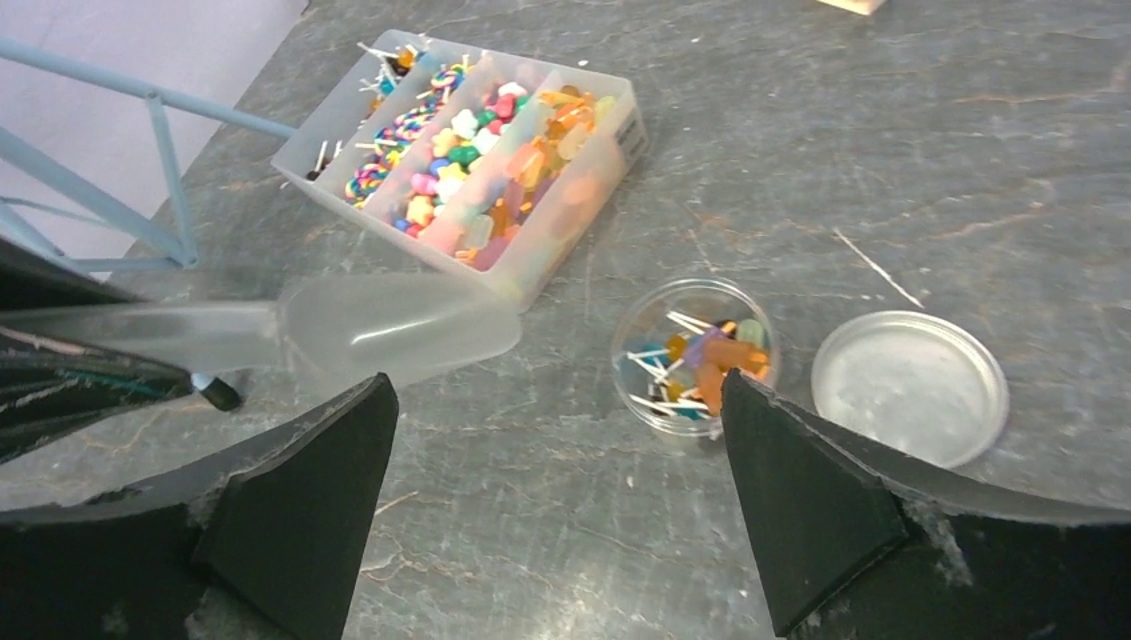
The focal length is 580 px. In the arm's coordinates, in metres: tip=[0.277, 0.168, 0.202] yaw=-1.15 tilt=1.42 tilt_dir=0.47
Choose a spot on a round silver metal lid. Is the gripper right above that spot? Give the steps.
Round silver metal lid: at (908, 379)
Going straight down, the gripper lands at: (683, 523)
Gap right in the image ≈ 0.124 m
Gap up in the image ≈ 0.062 m
Image right, in the arm's axes = (cos(yaw), sin(yaw)) = (cos(-1.15), sin(-1.15)) = (0.408, -0.913)
Image up, in the arm's axes = (-sin(yaw), cos(yaw)) = (0.913, 0.408)
Move = gap right × image right + gap up × image up = 0.124 × (0.408, -0.913) + 0.062 × (0.913, 0.408) = (0.107, -0.088) m
Goal = tip + move = (0.277, 0.168) + (0.107, -0.088) = (0.384, 0.080) m
Length of the move = √(0.107² + (-0.088)²) = 0.139 m
Lined up (within 0.02 m)? 0.139 ≥ 0.02, so no
